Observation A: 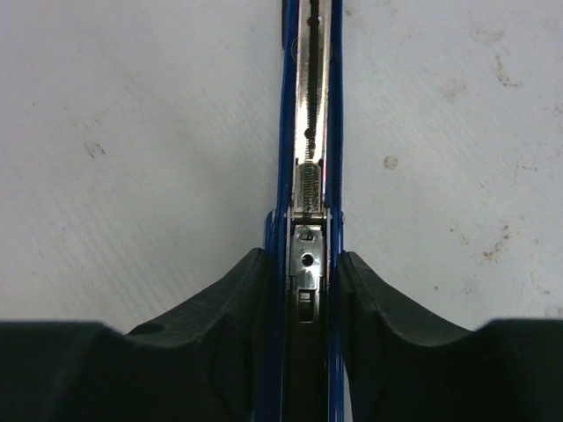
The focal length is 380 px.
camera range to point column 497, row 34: 183 mm
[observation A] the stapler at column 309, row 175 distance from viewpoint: 133 mm
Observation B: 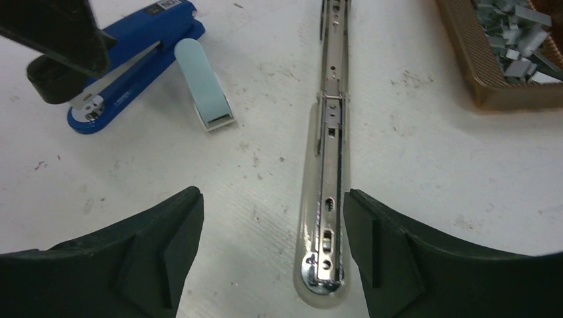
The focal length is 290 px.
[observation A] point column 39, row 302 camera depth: 154 mm
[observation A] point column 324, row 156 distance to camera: 134 mm
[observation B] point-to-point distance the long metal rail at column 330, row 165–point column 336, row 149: 14 mm
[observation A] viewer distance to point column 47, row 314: 154 mm
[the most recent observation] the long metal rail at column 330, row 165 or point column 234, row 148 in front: the long metal rail at column 330, row 165
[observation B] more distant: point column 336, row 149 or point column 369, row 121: point column 369, row 121
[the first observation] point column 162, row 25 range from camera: 175 mm
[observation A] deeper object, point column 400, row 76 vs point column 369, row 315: point column 400, row 76
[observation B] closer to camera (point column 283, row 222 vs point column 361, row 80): point column 283, row 222
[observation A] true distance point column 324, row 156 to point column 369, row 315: 68 mm
